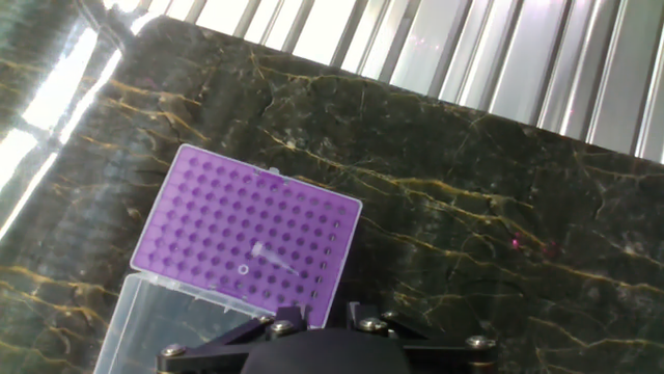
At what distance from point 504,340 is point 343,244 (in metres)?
0.14

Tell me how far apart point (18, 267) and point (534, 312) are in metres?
0.36

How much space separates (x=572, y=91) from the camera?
37.1 centimetres

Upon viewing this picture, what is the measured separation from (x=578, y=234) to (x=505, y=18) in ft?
0.59

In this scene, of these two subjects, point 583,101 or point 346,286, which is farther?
point 583,101

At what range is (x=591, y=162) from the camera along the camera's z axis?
355 mm

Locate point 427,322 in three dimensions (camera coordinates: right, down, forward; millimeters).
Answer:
(64, 96, 323)

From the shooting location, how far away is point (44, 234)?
1.073ft

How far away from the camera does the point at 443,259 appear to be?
334mm

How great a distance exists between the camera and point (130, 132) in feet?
1.14

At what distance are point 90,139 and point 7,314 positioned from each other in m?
0.13

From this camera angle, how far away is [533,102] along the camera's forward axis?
0.37m

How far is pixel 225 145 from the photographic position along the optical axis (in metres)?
0.35

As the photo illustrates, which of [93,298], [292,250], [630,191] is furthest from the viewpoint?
[630,191]

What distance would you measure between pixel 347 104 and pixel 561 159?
0.17 m

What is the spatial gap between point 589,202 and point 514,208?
57 millimetres

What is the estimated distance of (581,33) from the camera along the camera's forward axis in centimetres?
38.4

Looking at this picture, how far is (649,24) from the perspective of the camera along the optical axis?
0.39 meters

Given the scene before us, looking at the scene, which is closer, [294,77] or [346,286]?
[346,286]

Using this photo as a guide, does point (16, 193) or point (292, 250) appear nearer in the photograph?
point (292, 250)

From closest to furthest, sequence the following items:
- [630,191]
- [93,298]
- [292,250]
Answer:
1. [292,250]
2. [93,298]
3. [630,191]

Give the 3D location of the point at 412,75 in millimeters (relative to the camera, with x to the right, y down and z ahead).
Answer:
(61, -84, 369)

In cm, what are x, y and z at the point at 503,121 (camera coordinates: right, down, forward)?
(12.9, -4.7, 36.0)
